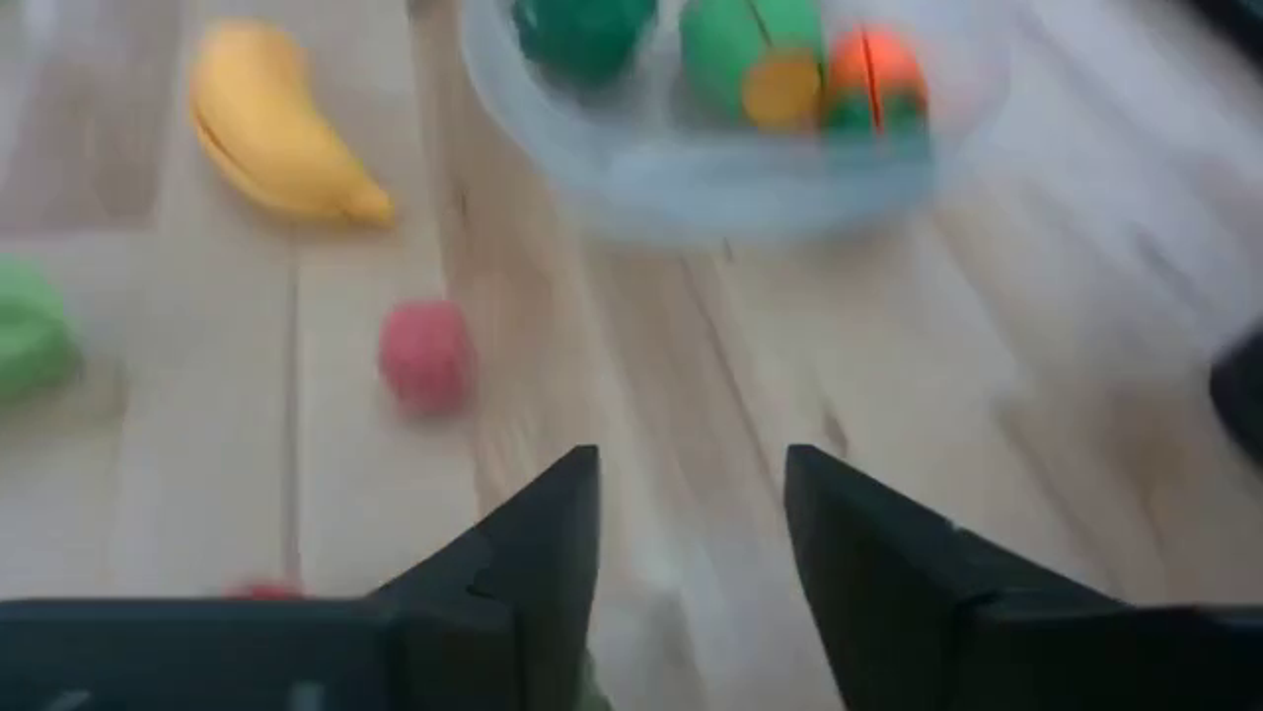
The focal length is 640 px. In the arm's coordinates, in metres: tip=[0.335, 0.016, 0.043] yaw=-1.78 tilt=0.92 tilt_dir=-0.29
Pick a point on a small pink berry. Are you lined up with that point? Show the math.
Small pink berry: at (423, 346)
Going straight down, the gripper lands at: (651, 565)
Offset right in the image ≈ -0.060 m
Offset up in the image ≈ 0.047 m
Image right, in the arm's axes = (cos(yaw), sin(yaw)) = (cos(-1.78), sin(-1.78)) = (-0.208, -0.978)
Image up, in the arm's axes = (-sin(yaw), cos(yaw)) = (0.978, -0.208)
Move = offset right × image right + offset up × image up = -0.060 × (-0.208, -0.978) + 0.047 × (0.978, -0.208) = (0.058, 0.049) m
Goal = tip + move = (0.335, 0.016) + (0.058, 0.049) = (0.393, 0.065) m
Length of the move = √(0.058² + 0.049²) = 0.076 m
Lined up (within 0.02 m)? 0.076 ≥ 0.02, so no
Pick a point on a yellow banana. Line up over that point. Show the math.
Yellow banana: at (279, 151)
Going straight down, the gripper lands at: (651, 565)
Offset right in the image ≈ -0.112 m
Offset up in the image ≈ 0.110 m
Image right, in the arm's axes = (cos(yaw), sin(yaw)) = (cos(-1.78), sin(-1.78)) = (-0.208, -0.978)
Image up, in the arm's axes = (-sin(yaw), cos(yaw)) = (0.978, -0.208)
Move = offset right × image right + offset up × image up = -0.112 × (-0.208, -0.978) + 0.110 × (0.978, -0.208) = (0.131, 0.087) m
Goal = tip + move = (0.335, 0.016) + (0.131, 0.087) = (0.466, 0.103) m
Length of the move = √(0.131² + 0.087²) = 0.157 m
Lined up already (within 0.02 m)? 0.157 ≥ 0.02, so no
